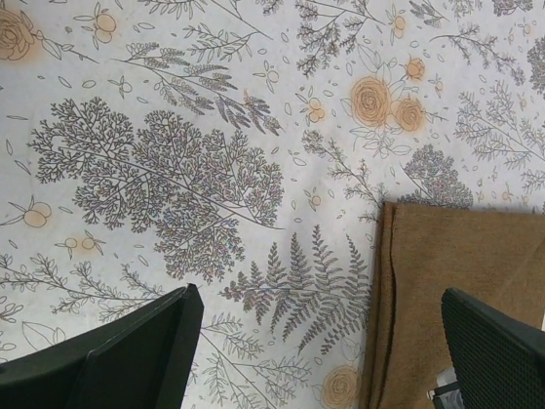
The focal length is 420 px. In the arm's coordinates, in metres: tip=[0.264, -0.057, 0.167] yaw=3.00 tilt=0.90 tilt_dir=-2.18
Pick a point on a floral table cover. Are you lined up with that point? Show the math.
Floral table cover: pixel (166, 143)
Where the gripper would land if lowered vertically: (206, 244)
Offset right in the image ≈ -0.025 m
Offset up in the image ≈ 0.066 m
Image right, in the arm's axes = (cos(yaw), sin(yaw)) = (cos(3.00), sin(3.00)) = (-0.990, 0.141)
Image up, in the arm's axes = (-sin(yaw), cos(yaw)) = (-0.141, -0.990)
Move = offset right · image right + offset up · image up = -0.025 · (-0.990, 0.141) + 0.066 · (-0.141, -0.990) = (0.015, -0.069) m
Goal = tip + move = (0.264, -0.057) + (0.015, -0.069) = (0.279, -0.126) m
Length of the move = √(0.015² + (-0.069)²) = 0.071 m
Lined up (within 0.02 m)? 0.071 ≥ 0.02, so no
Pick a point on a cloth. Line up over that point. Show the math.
Cloth: pixel (487, 253)
Where the gripper would land if lowered vertically: (206, 244)
Offset right in the image ≈ 0.266 m
Offset up in the image ≈ -0.021 m
Image right, in the arm's axes = (cos(yaw), sin(yaw)) = (cos(3.00), sin(3.00)) = (-0.990, 0.141)
Image up, in the arm's axes = (-sin(yaw), cos(yaw)) = (-0.141, -0.990)
Move = offset right · image right + offset up · image up = 0.266 · (-0.990, 0.141) + (-0.021) · (-0.141, -0.990) = (-0.260, 0.058) m
Goal = tip + move = (0.264, -0.057) + (-0.260, 0.058) = (0.004, 0.001) m
Length of the move = √((-0.260)² + 0.058²) = 0.266 m
Lined up to begin with (within 0.02 m)? 0.266 ≥ 0.02, so no
